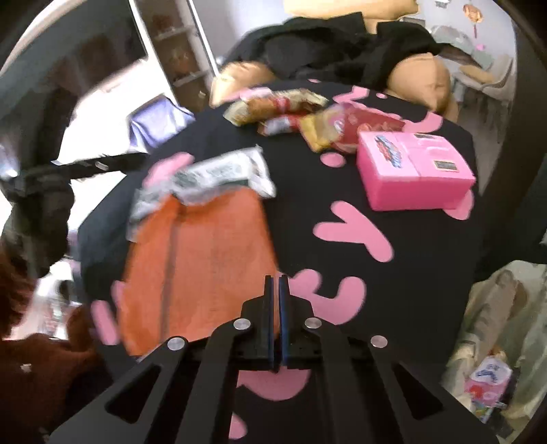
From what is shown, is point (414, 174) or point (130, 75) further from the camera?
point (130, 75)

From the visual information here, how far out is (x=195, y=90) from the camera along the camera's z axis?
1.482 metres

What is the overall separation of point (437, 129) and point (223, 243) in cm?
37.0

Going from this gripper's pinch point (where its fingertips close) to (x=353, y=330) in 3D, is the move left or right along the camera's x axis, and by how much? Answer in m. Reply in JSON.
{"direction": "right", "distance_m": 0.053}

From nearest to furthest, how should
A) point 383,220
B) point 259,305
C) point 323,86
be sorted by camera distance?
point 259,305 < point 383,220 < point 323,86

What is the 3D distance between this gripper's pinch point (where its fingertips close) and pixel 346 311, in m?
0.054

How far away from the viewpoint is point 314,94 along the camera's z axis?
0.902 feet

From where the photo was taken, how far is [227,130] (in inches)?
12.70

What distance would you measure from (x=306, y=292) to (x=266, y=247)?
0.045m

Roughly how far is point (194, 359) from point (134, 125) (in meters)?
1.823

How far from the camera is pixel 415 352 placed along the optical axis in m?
0.103

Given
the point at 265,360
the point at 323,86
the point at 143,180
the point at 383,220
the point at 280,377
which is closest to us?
the point at 265,360

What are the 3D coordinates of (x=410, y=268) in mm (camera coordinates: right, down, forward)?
(108, 31, 139)

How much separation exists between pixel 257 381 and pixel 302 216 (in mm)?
140

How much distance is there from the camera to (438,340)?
0.332ft

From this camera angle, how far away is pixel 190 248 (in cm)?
15.9

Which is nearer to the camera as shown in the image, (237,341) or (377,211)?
(237,341)

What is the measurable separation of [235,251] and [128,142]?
1.789m

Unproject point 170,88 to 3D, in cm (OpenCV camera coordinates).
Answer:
(-81.5, -112.3, 125.2)

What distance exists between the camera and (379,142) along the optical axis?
164mm

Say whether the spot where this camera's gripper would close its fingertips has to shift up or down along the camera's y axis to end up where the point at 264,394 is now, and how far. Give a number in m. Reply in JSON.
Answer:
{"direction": "down", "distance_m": 0.072}

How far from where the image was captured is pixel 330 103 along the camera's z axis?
12.92 inches

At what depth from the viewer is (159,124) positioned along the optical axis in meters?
1.357

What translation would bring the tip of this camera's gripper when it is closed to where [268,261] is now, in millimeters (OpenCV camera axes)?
(-4, -14, 21)

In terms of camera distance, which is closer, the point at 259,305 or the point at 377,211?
the point at 259,305

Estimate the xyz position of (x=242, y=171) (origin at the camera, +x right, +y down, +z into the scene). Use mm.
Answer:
(-30, -56, 198)

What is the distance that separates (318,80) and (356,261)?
1.470 ft
